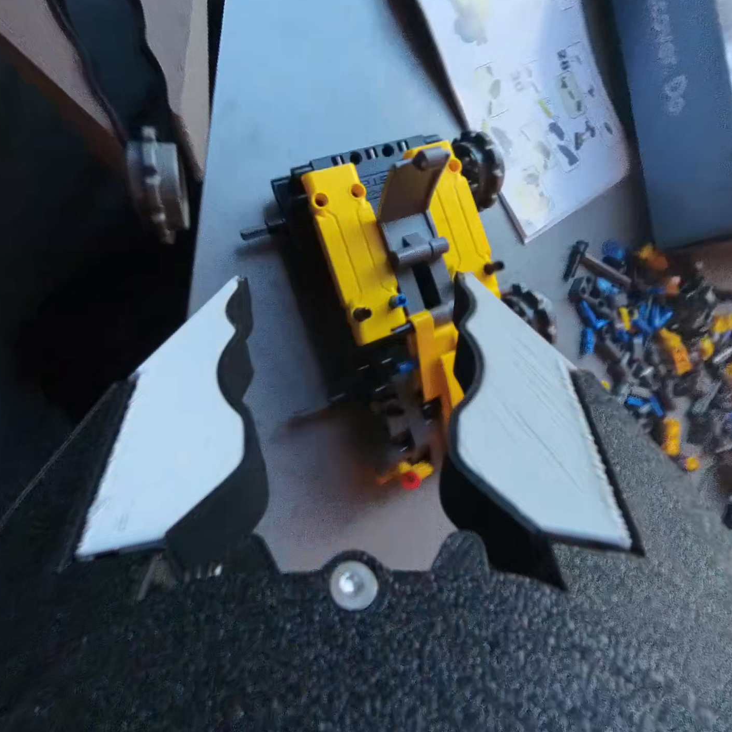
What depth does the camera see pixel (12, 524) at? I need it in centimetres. roughly 6.4 centimeters
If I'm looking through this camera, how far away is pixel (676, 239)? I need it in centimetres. roughly 26.3 centimeters
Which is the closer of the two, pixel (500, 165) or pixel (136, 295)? pixel (500, 165)
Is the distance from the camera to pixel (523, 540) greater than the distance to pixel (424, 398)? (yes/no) no
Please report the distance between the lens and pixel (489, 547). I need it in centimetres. roughly 7.4 centimeters
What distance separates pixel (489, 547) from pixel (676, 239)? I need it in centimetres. roughly 28.3 centimeters
